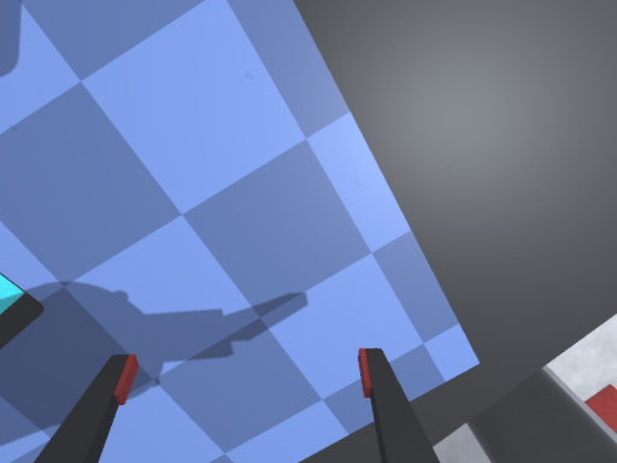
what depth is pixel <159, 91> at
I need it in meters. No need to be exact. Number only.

0.14

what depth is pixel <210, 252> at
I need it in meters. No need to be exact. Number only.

0.16

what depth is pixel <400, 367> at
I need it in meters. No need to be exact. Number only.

0.19

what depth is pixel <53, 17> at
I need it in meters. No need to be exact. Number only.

0.13

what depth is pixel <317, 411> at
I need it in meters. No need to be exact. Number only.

0.19

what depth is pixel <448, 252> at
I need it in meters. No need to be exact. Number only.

0.17

